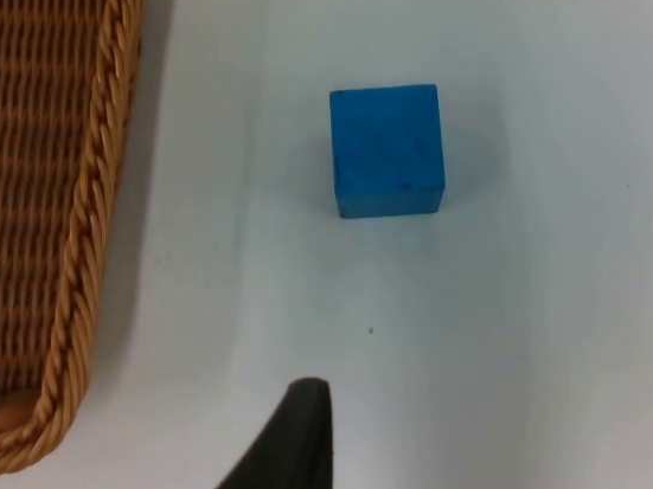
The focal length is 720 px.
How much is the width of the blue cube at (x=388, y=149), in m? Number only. 0.048
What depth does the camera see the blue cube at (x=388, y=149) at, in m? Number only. 0.319
